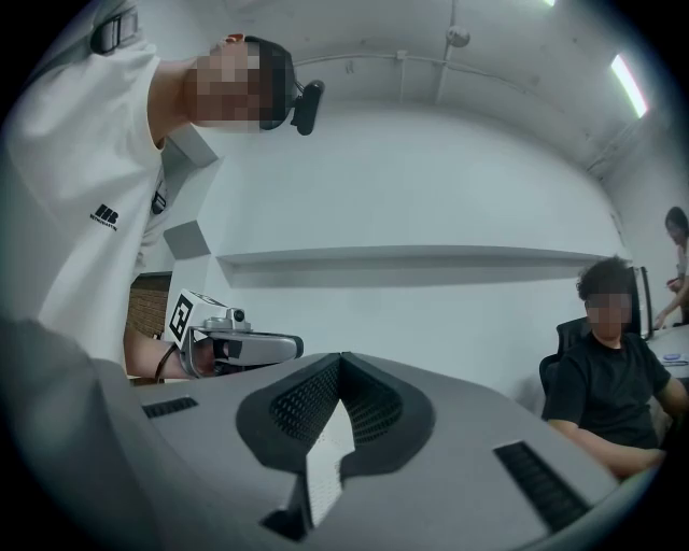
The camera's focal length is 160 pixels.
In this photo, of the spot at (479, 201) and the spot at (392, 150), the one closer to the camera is the spot at (479, 201).
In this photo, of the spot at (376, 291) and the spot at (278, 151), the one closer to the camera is the spot at (376, 291).
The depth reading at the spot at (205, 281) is 760 mm.
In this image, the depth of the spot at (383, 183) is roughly 815 mm.
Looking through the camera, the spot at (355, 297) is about 825 mm away.
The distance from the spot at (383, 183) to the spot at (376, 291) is 589 mm.
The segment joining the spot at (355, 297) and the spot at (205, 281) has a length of 859 mm.
